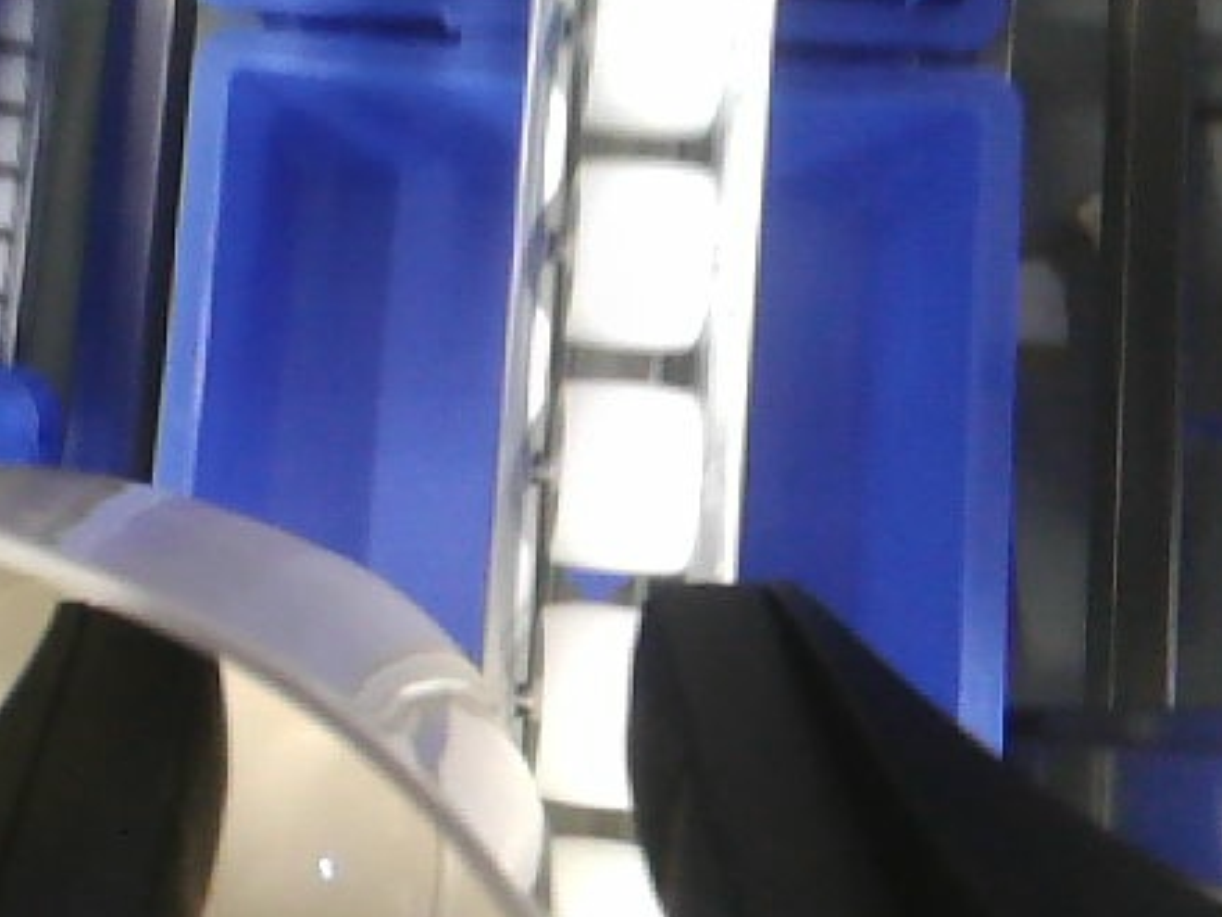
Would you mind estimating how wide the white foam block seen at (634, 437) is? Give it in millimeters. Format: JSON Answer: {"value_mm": 24}
